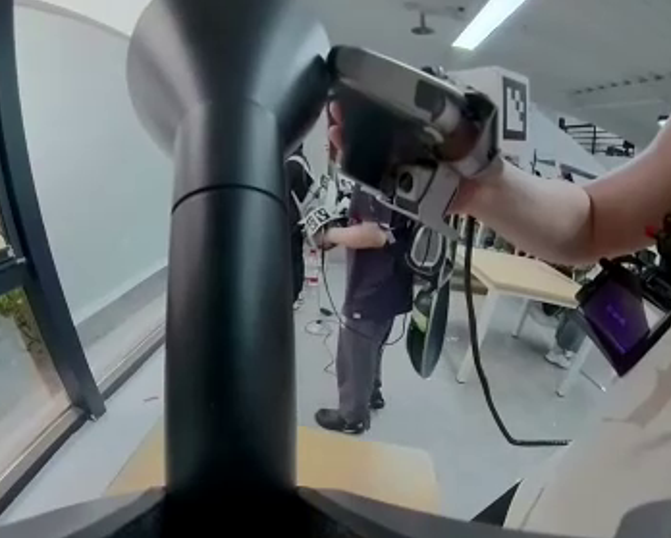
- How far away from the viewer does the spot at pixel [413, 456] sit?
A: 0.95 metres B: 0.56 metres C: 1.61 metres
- B
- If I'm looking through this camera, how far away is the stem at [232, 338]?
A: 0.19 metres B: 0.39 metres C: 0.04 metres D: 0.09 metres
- D
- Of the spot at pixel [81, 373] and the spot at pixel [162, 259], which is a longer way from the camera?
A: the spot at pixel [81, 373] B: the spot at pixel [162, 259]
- B
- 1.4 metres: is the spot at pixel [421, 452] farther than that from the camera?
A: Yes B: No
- B
